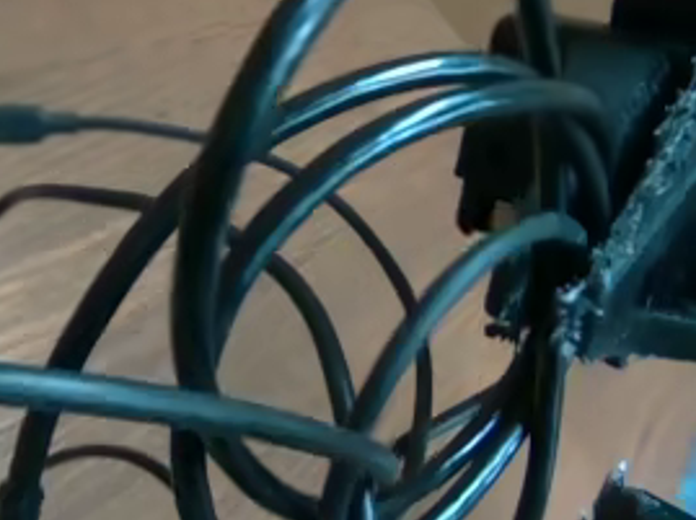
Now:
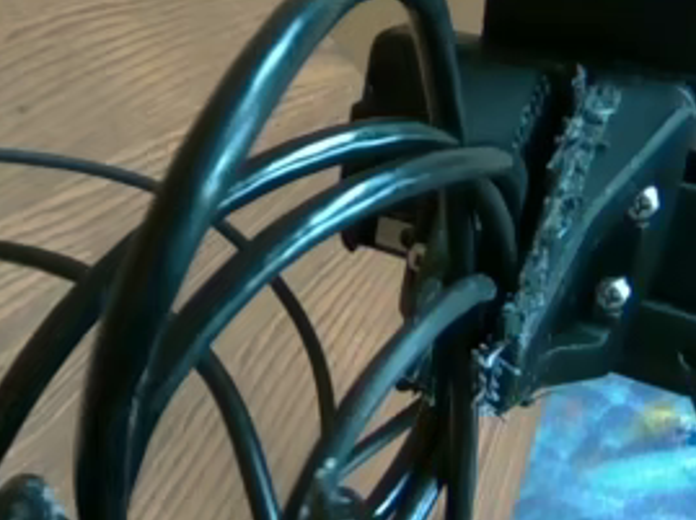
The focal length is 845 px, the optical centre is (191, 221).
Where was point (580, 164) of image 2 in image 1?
[689, 131]
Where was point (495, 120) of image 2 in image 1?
[610, 96]
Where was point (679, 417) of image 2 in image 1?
out of view
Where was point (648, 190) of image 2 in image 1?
out of view
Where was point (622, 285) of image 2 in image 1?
out of view
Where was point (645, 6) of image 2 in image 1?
out of view
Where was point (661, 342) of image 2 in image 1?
out of view
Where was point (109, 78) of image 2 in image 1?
hidden
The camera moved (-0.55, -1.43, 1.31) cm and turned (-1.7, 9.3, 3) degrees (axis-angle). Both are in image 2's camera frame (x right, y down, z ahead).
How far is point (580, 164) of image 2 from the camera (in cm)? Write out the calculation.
In image 1: (689, 131)
Lens distortion: small
Without the rotation = (689, 131) rotated by (1.7, -9.3, -3) degrees = (515, 93)
Disparity in y = 93 - 164 = -71 px
Pixels from centre = 93 - 221 = -128 px
Depth = (focal length · move down - pixels from centre · move ahead) / disparity = (845 · (-1.43) - (-128) · 1.31) / (-71) = (-1208.35 - (-167.68)) / (-71) = -1040.67 / (-71) = 14.7 cm
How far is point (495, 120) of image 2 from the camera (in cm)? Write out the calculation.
In image 1: (610, 96)
Lens distortion: small
Without the rotation = (610, 96) rotated by (1.7, -9.3, -3) degrees = (445, 62)
Disparity in y = 62 - 120 = -58 px
Pixels from centre = 62 - 221 = -159 px
Depth = (focal length · move down - pixels from centre · move ahead) / disparity = (845 · (-1.43) - (-159) · 1.31) / (-58) = (-1208.35 - (-208.29)) / (-58) = -1000.06 / (-58) = 17.2 cm
